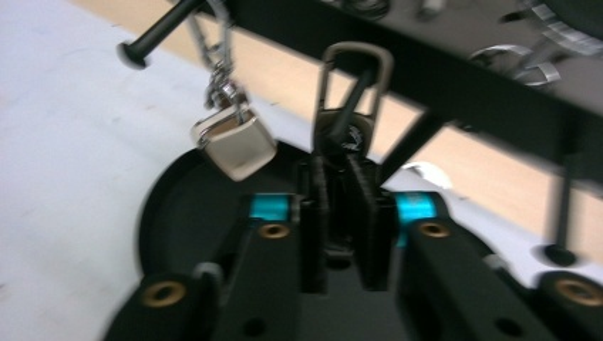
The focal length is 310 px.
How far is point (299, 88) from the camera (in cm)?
33.0
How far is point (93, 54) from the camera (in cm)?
31.2
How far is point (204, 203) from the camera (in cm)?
25.9
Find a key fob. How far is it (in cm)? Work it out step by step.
Pixel: (238, 144)
Edges: (210, 158), (261, 122)
Apparent span = √((261 − 210)² + (158 − 122)²) = 62 px
Actual span ≈ 3.2 cm
Depth = focal length × actual span / apparent span = 310 × 3.2 / 62 = 16.0 cm
